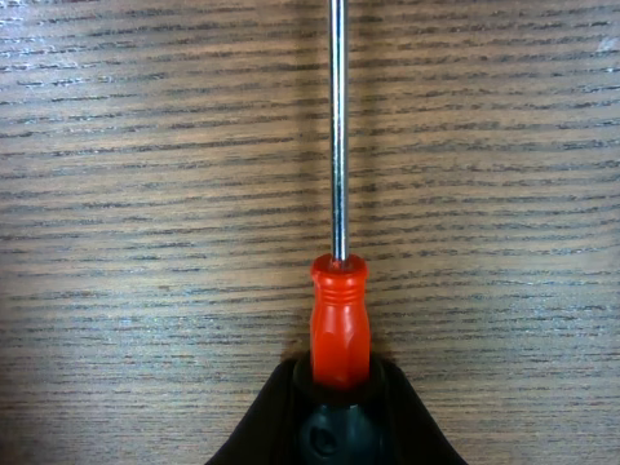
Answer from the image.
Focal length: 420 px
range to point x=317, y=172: 7 cm
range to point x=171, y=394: 10 cm
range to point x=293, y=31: 7 cm
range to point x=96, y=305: 9 cm
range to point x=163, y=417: 10 cm
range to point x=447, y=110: 7 cm
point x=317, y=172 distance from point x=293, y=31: 2 cm
